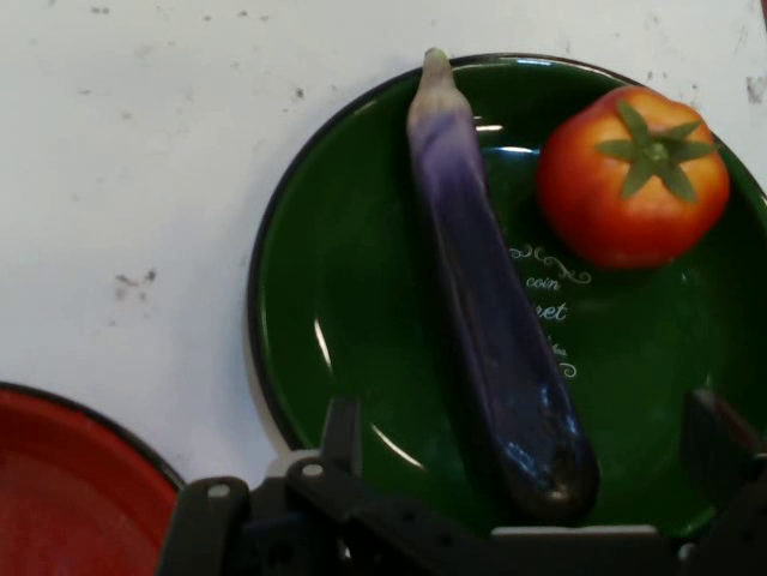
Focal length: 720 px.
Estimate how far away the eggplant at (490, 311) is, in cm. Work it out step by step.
Physical size: about 18.6 cm
Edges: (414, 97), (565, 521)
Size in pixels = sqrt((565 - 414)^2 + (521 - 97)^2) = 450 px
Distance = focal length * physical size / size in pixels = 720 * 18.6 / 450 = 29.8 cm
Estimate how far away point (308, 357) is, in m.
0.299
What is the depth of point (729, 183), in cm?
29.2
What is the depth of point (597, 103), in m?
0.301
